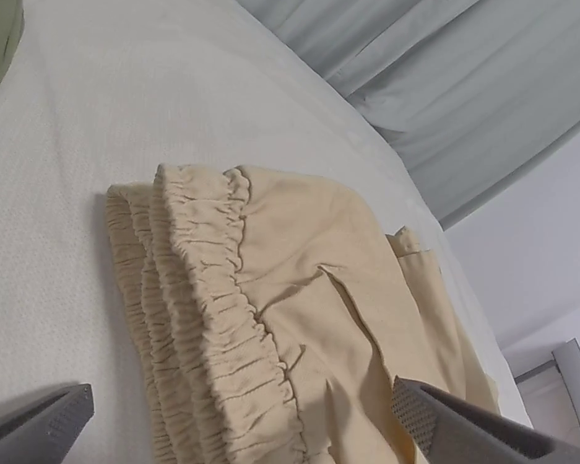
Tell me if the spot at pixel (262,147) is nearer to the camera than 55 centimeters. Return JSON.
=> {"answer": true}
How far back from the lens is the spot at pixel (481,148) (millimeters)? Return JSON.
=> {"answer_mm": 1625}
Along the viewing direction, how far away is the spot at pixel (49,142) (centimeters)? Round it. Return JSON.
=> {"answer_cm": 12}
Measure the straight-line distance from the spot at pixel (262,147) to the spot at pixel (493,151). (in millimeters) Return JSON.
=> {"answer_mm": 1833}
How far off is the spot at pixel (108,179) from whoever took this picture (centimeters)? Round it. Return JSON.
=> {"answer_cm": 14}
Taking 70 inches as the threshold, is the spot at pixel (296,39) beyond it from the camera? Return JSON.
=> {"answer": false}
